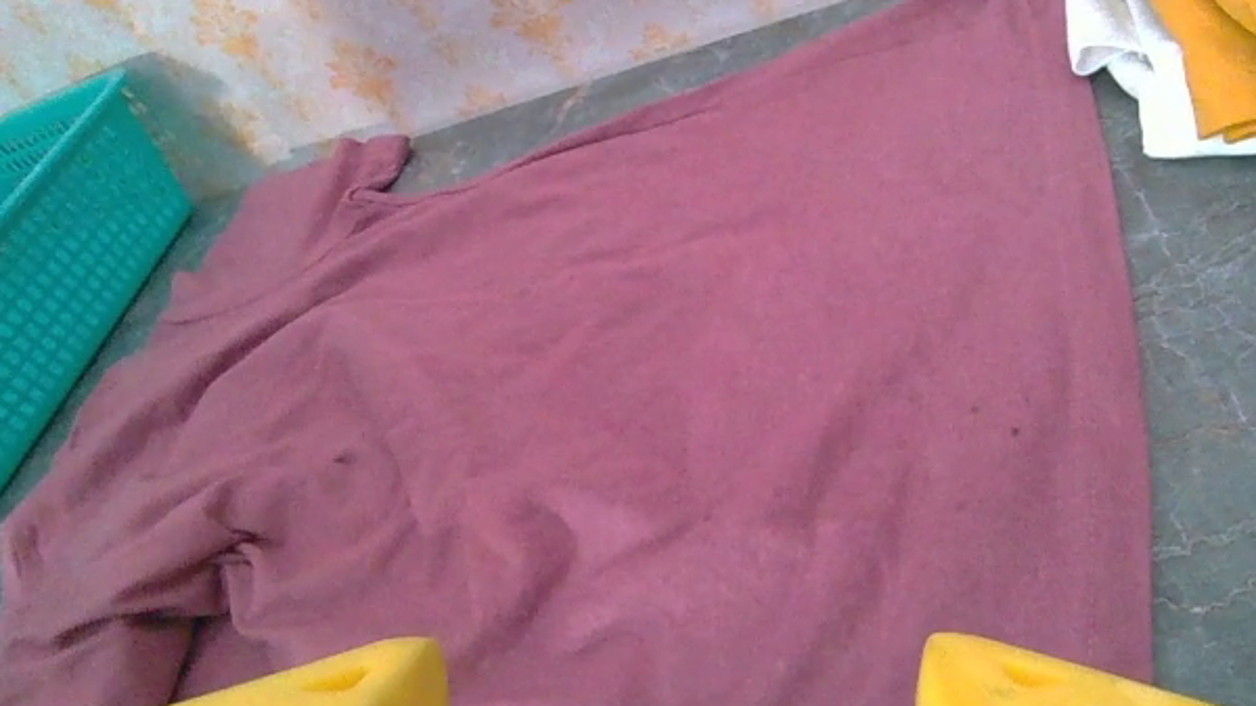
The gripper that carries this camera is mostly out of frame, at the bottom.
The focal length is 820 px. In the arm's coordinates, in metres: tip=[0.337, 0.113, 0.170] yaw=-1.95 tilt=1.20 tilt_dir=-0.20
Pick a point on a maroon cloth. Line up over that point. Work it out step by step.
Maroon cloth: at (727, 399)
Spot straight below the gripper: below the picture
Gap right in the picture ~ -0.048 m
Gap up in the picture ~ 0.163 m
Picture right, in the arm's axes = (cos(yaw), sin(yaw)) = (cos(-1.95), sin(-1.95)) = (-0.370, -0.929)
Picture up, in the arm's axes = (-sin(yaw), cos(yaw)) = (0.929, -0.370)
Move = gap right * picture right + gap up * picture up = -0.048 * (-0.370, -0.929) + 0.163 * (0.929, -0.370) = (0.169, -0.016) m
Target = tip + move = (0.337, 0.113) + (0.169, -0.016) = (0.506, 0.097) m
Distance to move = sqrt(0.169**2 + (-0.016)**2) = 0.170 m
Lined up before the move (within 0.02 m)? 0.170 >= 0.02, so no
